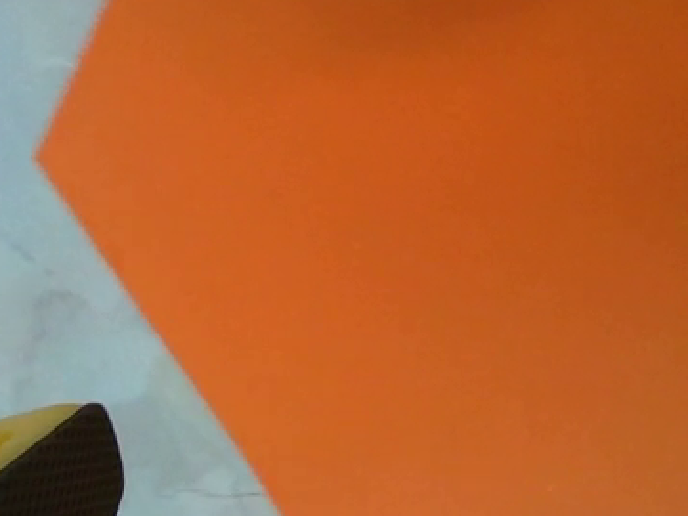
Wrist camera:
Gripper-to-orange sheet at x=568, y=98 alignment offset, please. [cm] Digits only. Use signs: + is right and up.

(1.4, 3.5)

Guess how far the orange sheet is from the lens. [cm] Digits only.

10.1

